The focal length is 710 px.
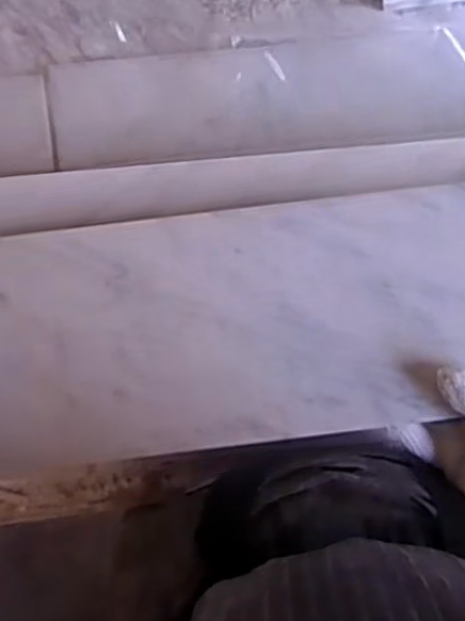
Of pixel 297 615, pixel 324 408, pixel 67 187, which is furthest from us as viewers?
pixel 67 187

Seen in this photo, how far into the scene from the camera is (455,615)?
0.853 ft

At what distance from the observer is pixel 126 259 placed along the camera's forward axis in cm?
47.3

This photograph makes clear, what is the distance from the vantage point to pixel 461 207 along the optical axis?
0.455 meters

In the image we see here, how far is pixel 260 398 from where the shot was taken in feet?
1.480

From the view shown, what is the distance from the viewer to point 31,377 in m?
0.463

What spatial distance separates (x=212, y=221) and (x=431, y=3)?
9.17 inches

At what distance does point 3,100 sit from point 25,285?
0.524 feet

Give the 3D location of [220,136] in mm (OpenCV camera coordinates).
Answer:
(-8, -129, 536)

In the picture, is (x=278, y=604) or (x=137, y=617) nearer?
(x=278, y=604)

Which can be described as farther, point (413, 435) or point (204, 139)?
point (204, 139)

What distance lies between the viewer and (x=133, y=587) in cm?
47.6

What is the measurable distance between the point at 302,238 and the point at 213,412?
0.126 metres

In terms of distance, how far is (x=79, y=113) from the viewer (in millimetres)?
543

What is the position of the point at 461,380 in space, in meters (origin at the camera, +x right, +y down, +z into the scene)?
(0.139, 0.043, 0.422)

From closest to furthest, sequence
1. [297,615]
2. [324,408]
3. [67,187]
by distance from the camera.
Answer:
[297,615]
[324,408]
[67,187]

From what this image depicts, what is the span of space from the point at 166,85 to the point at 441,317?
0.258 meters

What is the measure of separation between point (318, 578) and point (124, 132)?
0.364 meters

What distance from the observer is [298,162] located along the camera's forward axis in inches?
19.97

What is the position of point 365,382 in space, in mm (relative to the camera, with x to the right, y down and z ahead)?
(85, 46, 449)

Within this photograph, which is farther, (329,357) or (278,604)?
(329,357)

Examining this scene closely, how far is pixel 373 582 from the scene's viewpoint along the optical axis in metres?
0.288

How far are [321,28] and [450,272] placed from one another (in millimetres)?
217
